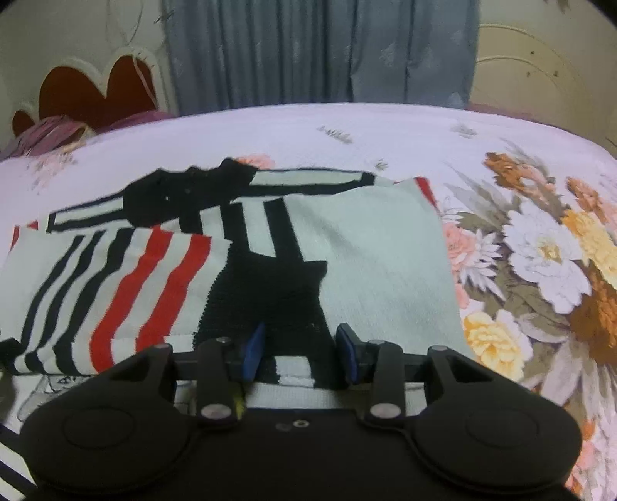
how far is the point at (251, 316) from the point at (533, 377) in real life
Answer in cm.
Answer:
It comes to 21.2 cm.
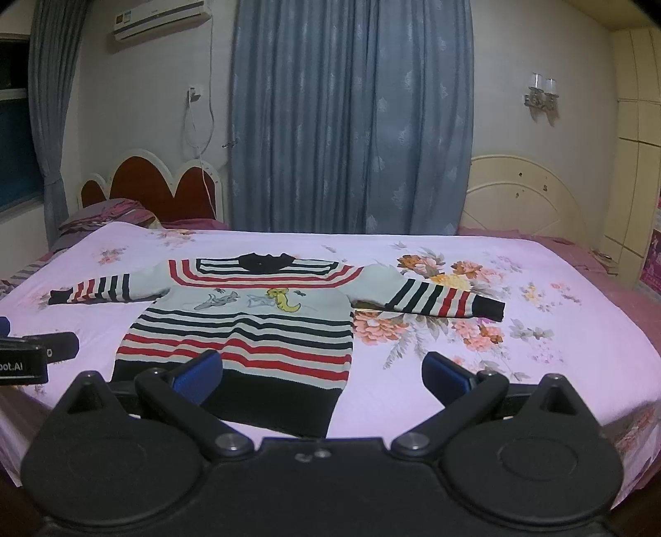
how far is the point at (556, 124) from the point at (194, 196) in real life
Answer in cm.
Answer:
It comes to 301.9 cm.
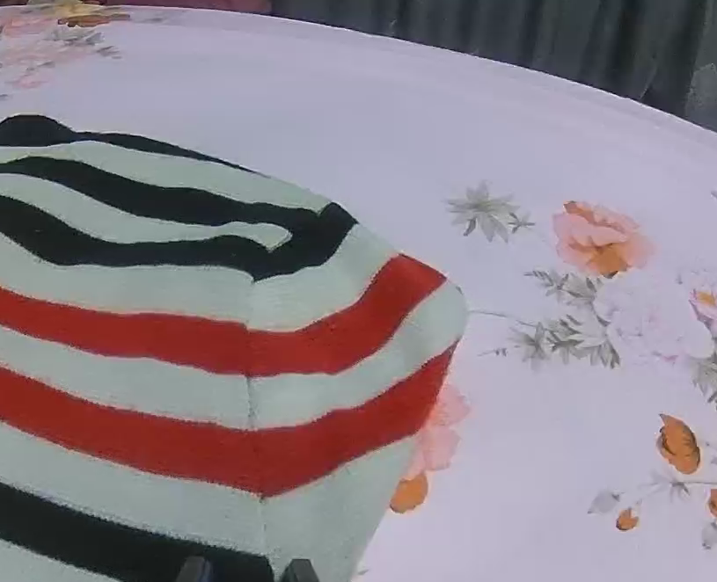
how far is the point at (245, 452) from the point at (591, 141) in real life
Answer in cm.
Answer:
It comes to 36.7 cm.
